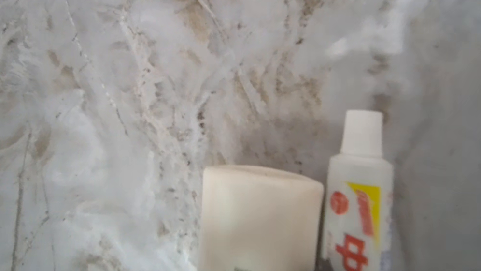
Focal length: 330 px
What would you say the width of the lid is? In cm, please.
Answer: 1.2 cm
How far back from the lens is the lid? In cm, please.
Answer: 10.6 cm
